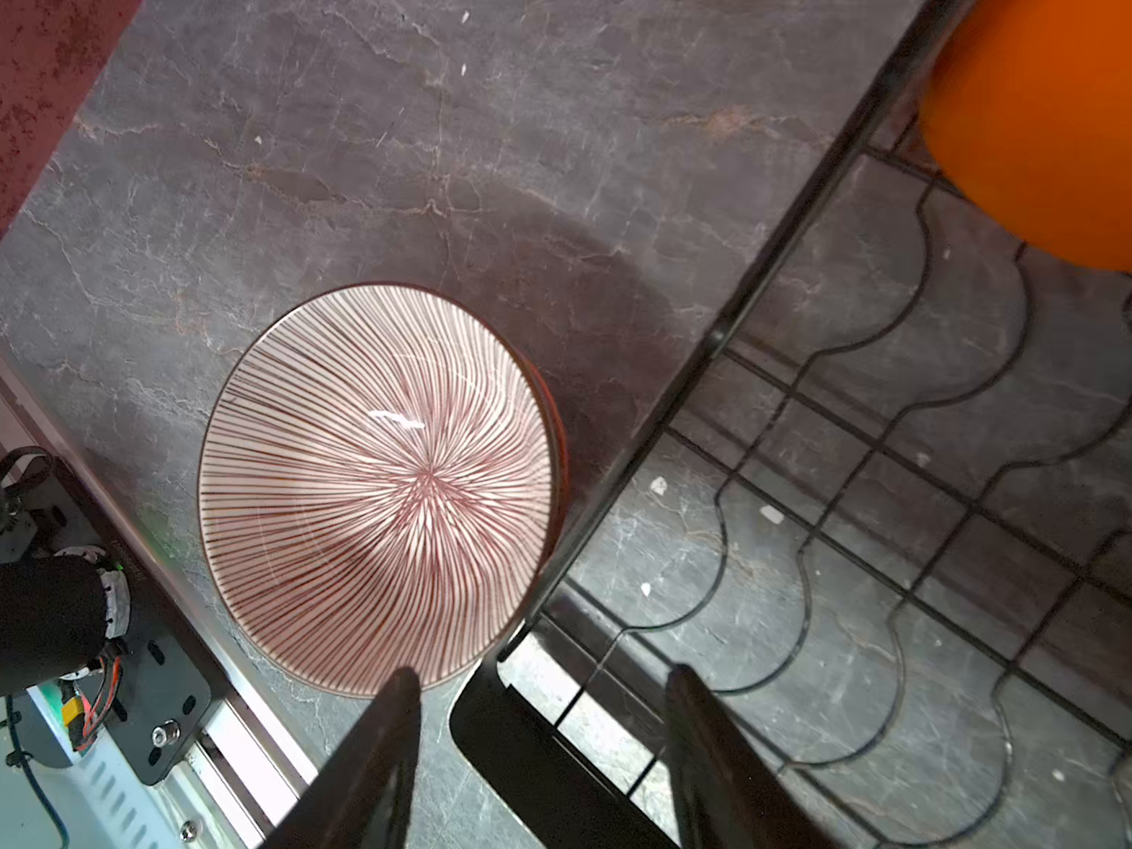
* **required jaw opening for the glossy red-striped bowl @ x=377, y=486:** 118 millimeters
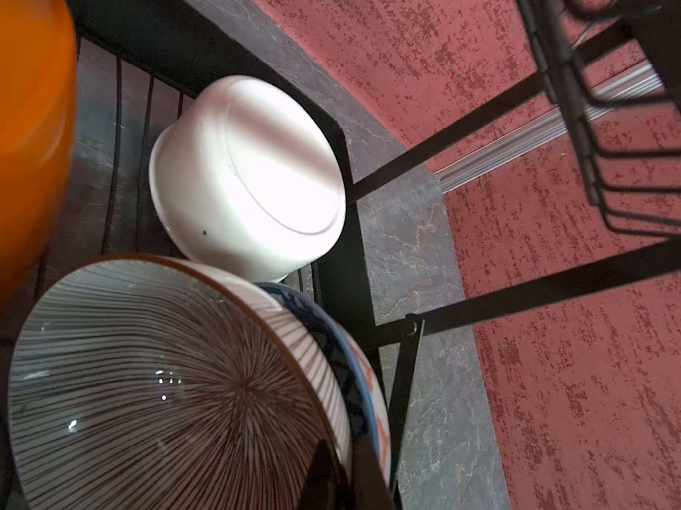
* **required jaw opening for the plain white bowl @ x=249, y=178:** 109 millimeters
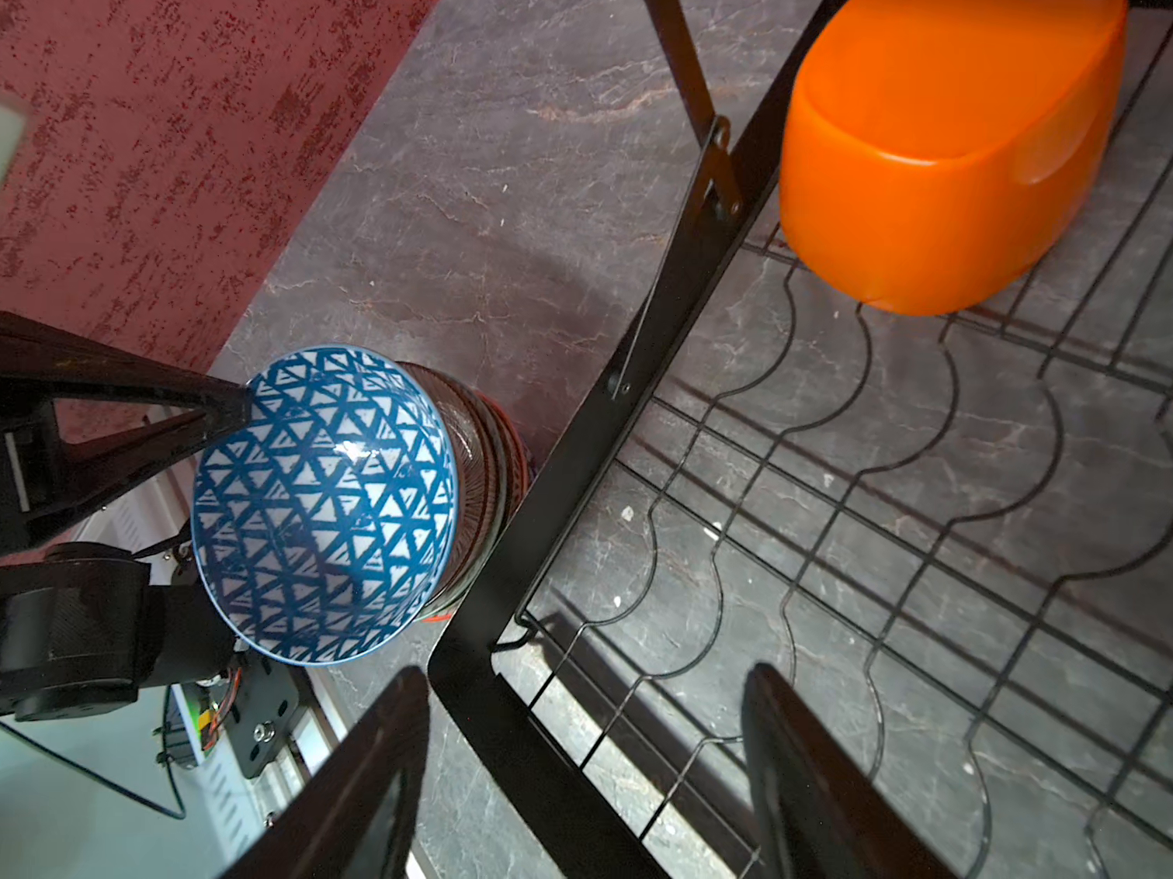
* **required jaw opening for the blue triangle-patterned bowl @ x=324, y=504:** 109 millimeters
